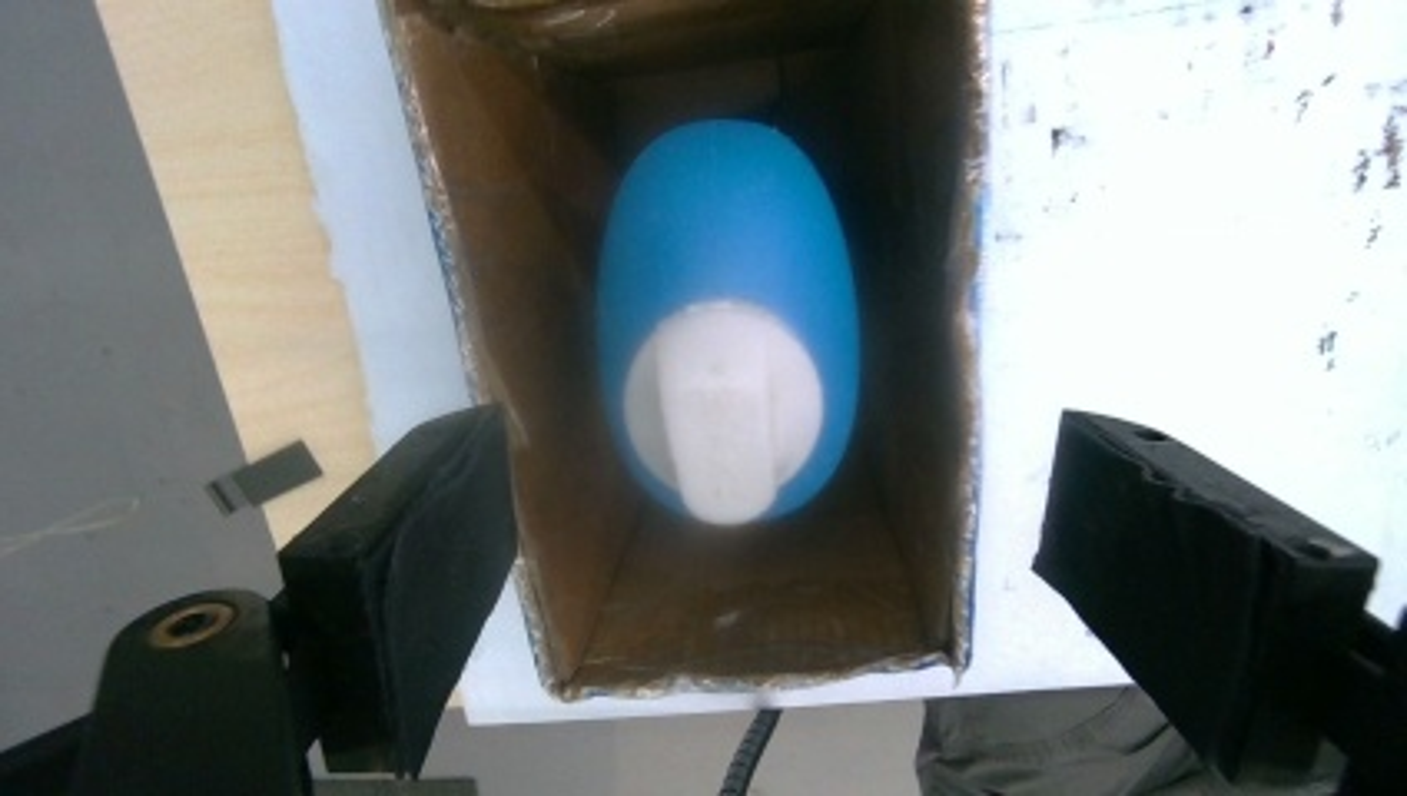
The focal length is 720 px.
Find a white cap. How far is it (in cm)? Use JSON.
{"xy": [721, 412], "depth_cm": 11.1}
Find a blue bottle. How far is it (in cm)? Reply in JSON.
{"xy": [731, 339], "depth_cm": 11.1}
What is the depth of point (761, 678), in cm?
16.4
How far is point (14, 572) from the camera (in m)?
1.159
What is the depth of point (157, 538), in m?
1.124
